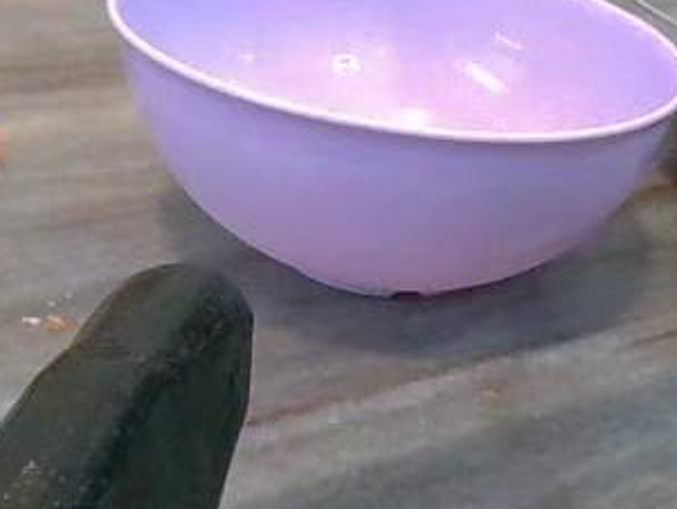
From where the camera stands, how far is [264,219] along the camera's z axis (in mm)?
211

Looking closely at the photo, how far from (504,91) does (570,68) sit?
0.073 ft

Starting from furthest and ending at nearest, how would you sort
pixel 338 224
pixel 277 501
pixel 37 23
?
1. pixel 37 23
2. pixel 338 224
3. pixel 277 501

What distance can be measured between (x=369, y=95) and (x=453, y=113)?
2.7 cm

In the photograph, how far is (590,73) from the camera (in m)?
0.272

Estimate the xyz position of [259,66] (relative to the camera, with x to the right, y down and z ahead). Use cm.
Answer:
(-2.2, -5.5, 27.5)

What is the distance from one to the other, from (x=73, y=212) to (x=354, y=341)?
0.302ft

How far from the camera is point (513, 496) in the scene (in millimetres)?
181

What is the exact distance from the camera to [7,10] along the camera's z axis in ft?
1.310

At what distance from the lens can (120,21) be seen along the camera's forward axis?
0.214m

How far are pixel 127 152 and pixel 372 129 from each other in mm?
140

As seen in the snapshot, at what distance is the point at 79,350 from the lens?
0.082 metres

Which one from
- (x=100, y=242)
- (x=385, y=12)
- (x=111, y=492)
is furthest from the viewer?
(x=385, y=12)

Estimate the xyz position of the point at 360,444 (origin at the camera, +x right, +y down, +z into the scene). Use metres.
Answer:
(0.005, 0.040, 0.191)

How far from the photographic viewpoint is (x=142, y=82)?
8.28 inches

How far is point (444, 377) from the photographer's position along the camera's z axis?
212 millimetres

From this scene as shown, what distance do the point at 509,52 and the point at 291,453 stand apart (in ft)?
0.526

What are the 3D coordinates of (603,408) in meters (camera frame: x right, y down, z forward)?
(0.062, 0.036, 0.206)

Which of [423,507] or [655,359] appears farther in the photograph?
[655,359]

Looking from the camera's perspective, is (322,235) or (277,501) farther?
(322,235)

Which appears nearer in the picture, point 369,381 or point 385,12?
point 369,381

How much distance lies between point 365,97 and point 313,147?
4.25 inches

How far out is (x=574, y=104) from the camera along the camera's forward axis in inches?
10.76
